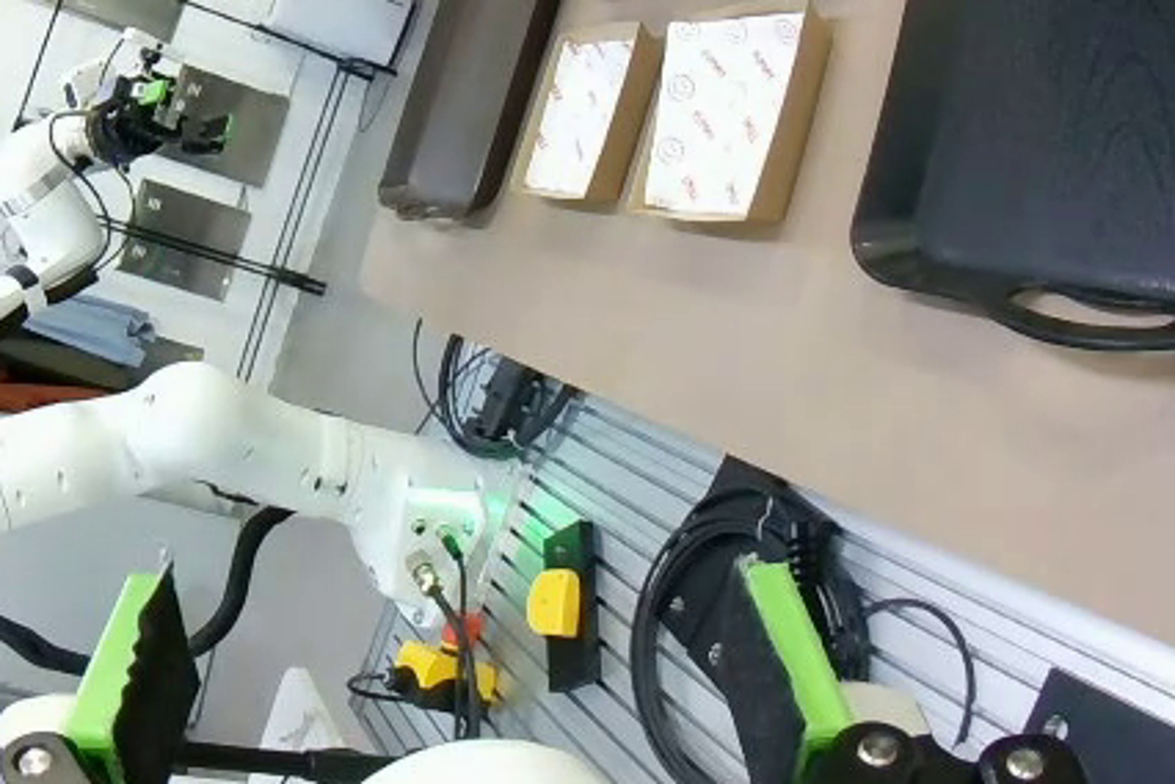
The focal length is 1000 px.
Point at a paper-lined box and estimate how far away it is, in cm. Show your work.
Position in the image: (599, 78)
Edges: (561, 201), (615, 27)
Size in pixels = √((615 - 561)² + (201 - 27)²) = 182 px
True size ≈ 14.7 cm
Distance from the camera = focal length × true size / size in pixels = 1000 × 14.7 / 182 = 80.8 cm
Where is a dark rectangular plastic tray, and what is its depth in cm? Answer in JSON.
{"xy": [1096, 128], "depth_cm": 37.3}
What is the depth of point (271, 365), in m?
4.576
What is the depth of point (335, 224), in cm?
441.2
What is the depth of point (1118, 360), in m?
0.343
